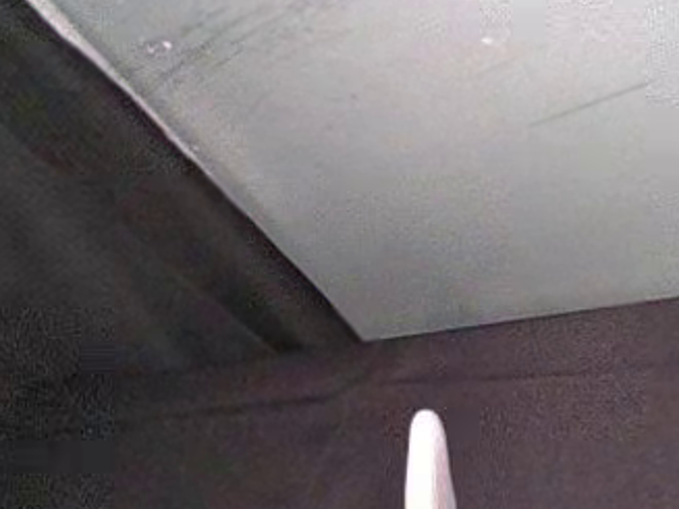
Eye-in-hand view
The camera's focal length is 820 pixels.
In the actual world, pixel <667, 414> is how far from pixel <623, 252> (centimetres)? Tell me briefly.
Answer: Roughly 48.0cm in a straight line.
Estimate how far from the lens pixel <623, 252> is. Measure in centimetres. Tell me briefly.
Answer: Pixel <623, 252> sits about 79.6cm away.
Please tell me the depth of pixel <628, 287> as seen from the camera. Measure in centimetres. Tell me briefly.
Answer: 82.6cm.
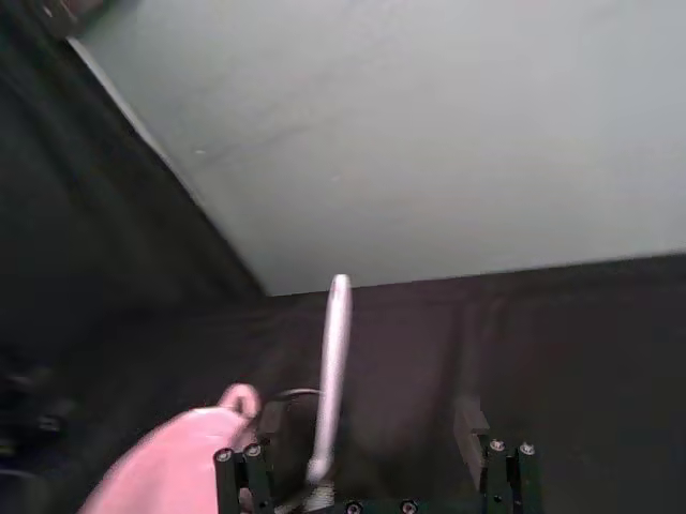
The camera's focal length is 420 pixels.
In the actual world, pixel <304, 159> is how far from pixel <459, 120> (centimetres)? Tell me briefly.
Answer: Roughly 29.9cm in a straight line.
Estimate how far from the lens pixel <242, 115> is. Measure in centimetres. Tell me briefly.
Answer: Pixel <242, 115> sits about 80.0cm away.
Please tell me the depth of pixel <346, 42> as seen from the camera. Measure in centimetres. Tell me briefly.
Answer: 64.4cm.
